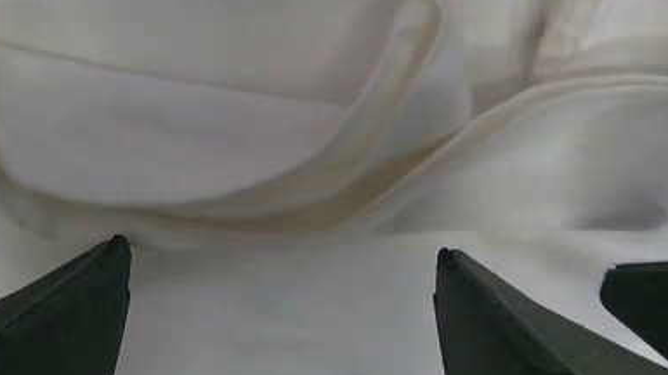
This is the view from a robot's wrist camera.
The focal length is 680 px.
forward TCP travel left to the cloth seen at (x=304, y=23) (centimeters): 6.7
